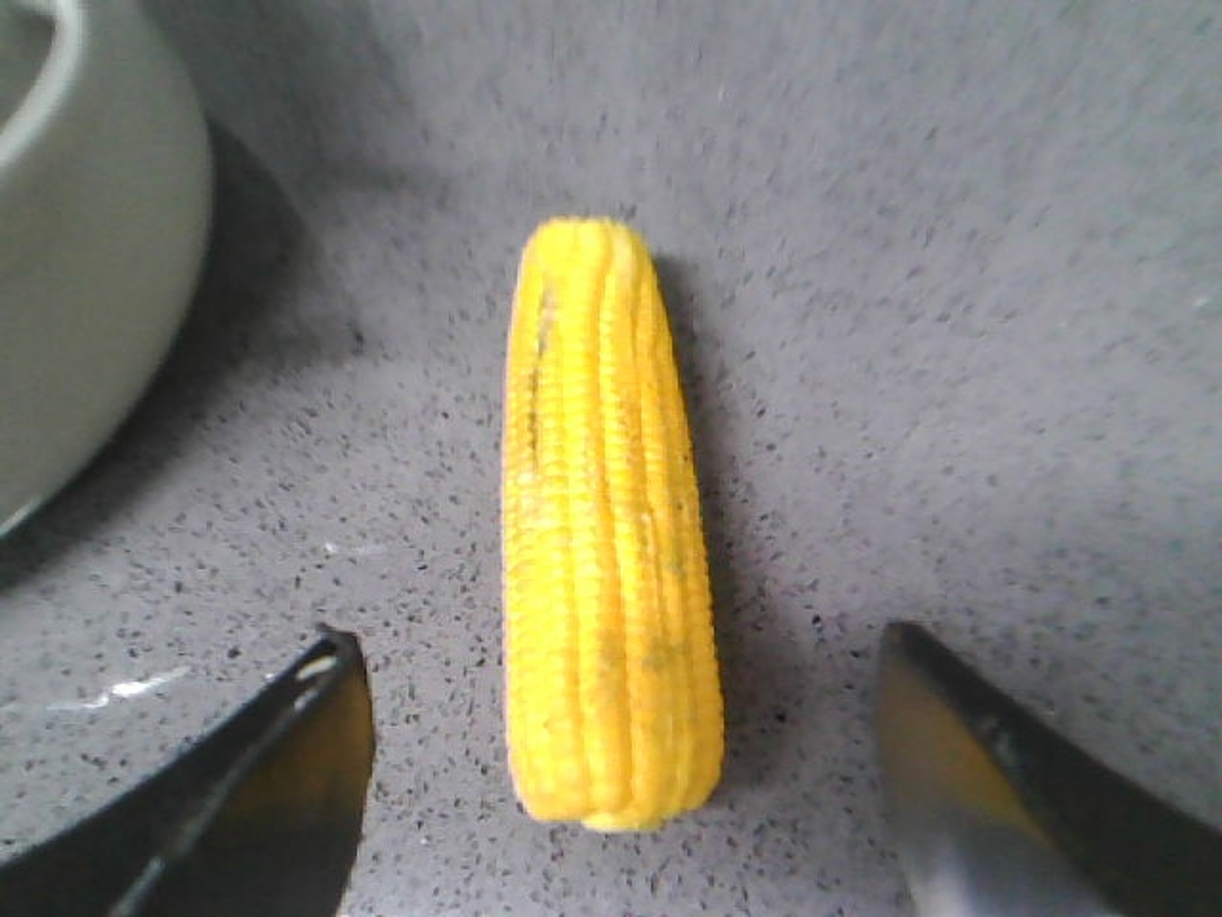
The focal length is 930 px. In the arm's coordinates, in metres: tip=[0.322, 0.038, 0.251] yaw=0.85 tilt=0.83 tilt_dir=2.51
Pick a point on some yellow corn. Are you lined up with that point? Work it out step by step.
Yellow corn: pixel (613, 692)
Spot straight below the gripper: (669, 779)
Error right in the image: about -0.010 m
Error up in the image: about 0.016 m
Image right, in the arm's axes = (cos(yaw), sin(yaw)) = (cos(0.85), sin(0.85)) = (0.660, 0.751)
Image up, in the arm's axes = (-sin(yaw), cos(yaw)) = (-0.751, 0.660)
Move = error right * image right + error up * image up = -0.010 * (0.660, 0.751) + 0.016 * (-0.751, 0.660) = (-0.019, 0.003) m
New position = tip + move = (0.322, 0.038) + (-0.019, 0.003) = (0.303, 0.041) m
Distance to move = sqrt((-0.019)^2 + 0.003^2) = 0.019 m
Lined up (within 0.02 m)? 0.019 < 0.02, so yes
